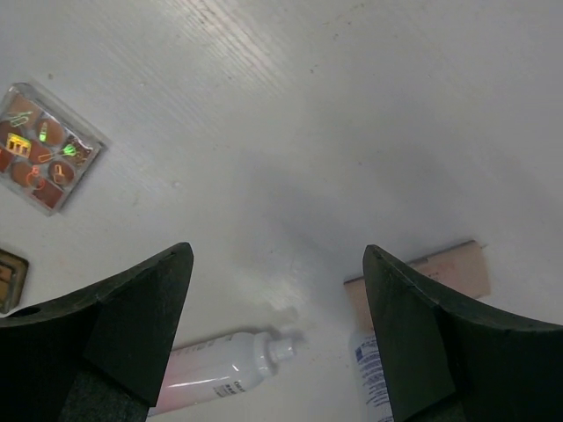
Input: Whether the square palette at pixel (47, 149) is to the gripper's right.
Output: Nope.
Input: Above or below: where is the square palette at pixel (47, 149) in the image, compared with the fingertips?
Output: Above.
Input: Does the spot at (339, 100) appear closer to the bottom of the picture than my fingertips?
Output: Nope.
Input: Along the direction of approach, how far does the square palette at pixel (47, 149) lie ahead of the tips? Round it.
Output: Approximately 4in.
